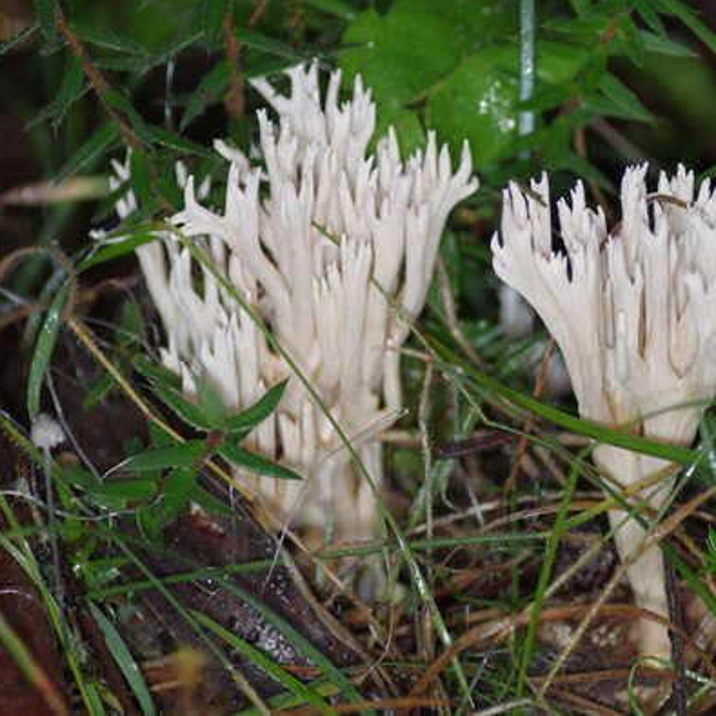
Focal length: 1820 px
Input: I'd like to know the width of the white mushroom at (309, 288). (in mm)
Output: 36mm
Input: At what distance from the camera does the white coral fungus at (638, 322) appear in mm?
Output: 222mm
